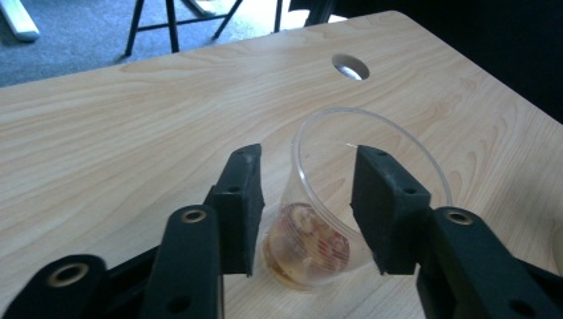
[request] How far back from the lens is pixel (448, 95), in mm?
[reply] 370 mm
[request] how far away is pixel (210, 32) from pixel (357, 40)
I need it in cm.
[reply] 110.2 cm
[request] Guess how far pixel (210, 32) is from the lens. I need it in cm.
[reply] 131.8 cm
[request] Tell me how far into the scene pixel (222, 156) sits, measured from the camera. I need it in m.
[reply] 0.217 m
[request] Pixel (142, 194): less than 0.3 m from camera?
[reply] yes
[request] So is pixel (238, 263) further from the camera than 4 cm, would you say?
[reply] yes
